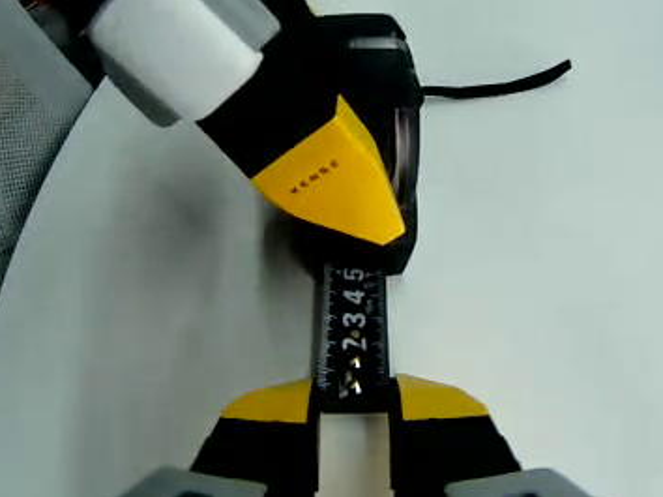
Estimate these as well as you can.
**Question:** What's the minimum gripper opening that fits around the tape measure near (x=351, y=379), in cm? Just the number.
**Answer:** 2.2

